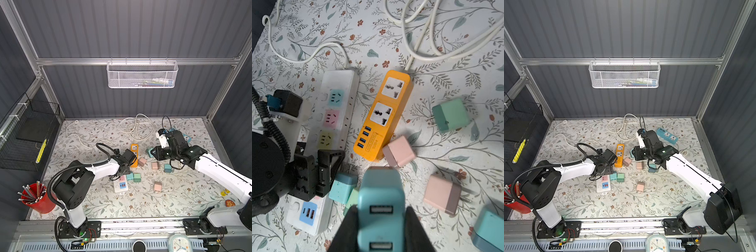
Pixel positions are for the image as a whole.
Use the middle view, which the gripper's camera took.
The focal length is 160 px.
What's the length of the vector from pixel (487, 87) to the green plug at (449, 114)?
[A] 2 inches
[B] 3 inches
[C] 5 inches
[B]
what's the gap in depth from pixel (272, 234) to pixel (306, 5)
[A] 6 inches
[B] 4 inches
[A]
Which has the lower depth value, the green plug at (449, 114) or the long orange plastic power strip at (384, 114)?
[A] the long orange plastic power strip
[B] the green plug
[B]
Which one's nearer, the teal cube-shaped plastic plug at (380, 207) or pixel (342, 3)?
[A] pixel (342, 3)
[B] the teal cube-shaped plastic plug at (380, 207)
[B]
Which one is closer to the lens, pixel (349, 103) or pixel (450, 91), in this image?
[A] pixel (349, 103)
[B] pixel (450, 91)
[B]
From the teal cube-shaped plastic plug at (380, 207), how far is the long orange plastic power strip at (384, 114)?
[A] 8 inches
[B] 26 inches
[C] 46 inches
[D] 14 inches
[A]
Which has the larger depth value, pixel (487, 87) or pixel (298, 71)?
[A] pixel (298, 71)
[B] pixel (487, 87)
[A]
